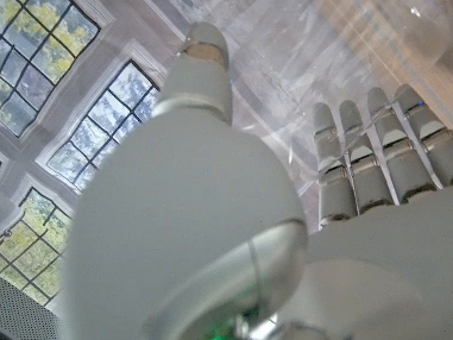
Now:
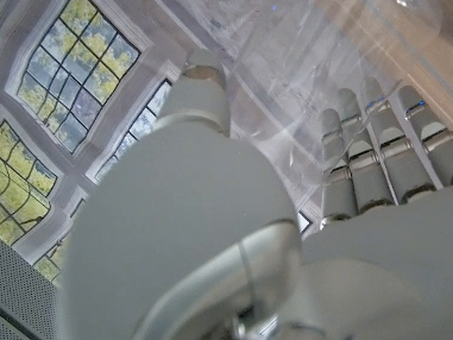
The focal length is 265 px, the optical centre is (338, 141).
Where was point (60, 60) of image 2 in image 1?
[0, 30]
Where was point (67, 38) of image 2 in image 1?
[8, 5]
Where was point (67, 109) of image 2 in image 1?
[10, 87]
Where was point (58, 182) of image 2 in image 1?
[3, 168]
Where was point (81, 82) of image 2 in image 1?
[28, 57]
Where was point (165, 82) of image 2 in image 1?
[130, 63]
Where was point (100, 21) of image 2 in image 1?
out of view
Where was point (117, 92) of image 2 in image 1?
[72, 71]
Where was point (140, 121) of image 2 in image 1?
[101, 105]
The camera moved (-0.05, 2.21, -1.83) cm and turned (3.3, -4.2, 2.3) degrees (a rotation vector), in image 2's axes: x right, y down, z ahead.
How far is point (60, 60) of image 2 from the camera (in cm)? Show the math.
Same point in image 1: (0, 30)
Lens distortion: small, but non-square pixels can throw off triangulation
Depth ≈ 53.7 cm
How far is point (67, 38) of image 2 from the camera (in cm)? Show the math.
Same point in image 1: (8, 5)
Lens distortion: small, but non-square pixels can throw off triangulation
Depth ≈ 52.9 cm
